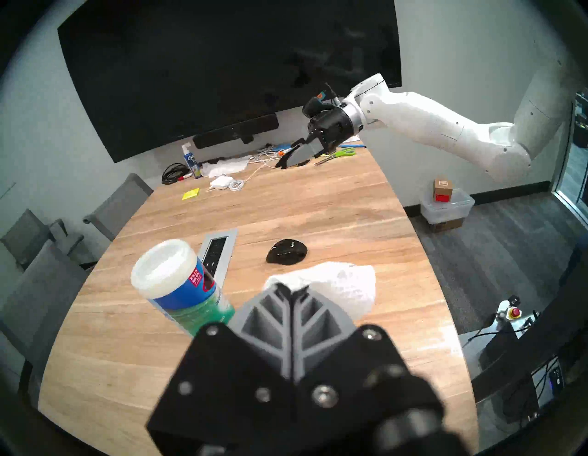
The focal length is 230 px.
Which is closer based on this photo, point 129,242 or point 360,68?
point 129,242

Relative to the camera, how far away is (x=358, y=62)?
0.932m

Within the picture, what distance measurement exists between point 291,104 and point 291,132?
8.39 inches

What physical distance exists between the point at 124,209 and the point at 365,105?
1179mm

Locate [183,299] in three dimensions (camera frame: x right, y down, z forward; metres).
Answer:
(-0.172, 0.114, 0.336)

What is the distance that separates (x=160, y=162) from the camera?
4.524ft

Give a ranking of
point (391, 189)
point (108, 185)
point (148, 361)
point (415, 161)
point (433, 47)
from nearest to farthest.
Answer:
point (148, 361)
point (391, 189)
point (433, 47)
point (415, 161)
point (108, 185)

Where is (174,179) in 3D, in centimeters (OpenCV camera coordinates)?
(-69.4, -27.6, 127.0)

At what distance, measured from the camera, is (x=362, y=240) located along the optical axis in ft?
1.849

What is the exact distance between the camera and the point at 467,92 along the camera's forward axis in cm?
104.7

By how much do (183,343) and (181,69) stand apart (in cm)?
115.5

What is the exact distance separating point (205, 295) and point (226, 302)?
0.074 metres

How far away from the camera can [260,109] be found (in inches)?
42.41

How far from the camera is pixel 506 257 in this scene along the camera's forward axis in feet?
3.920

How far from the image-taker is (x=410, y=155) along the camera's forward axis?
1345 millimetres

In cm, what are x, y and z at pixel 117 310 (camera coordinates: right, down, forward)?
(-49.8, 24.0, 56.3)

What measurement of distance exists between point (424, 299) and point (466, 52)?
4.420 ft

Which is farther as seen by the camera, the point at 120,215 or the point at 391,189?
the point at 120,215

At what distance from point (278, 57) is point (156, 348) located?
116.8cm

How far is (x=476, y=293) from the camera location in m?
1.103

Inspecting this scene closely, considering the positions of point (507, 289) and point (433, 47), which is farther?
point (507, 289)

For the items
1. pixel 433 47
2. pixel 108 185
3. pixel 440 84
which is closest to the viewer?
pixel 433 47

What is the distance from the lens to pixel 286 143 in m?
1.306
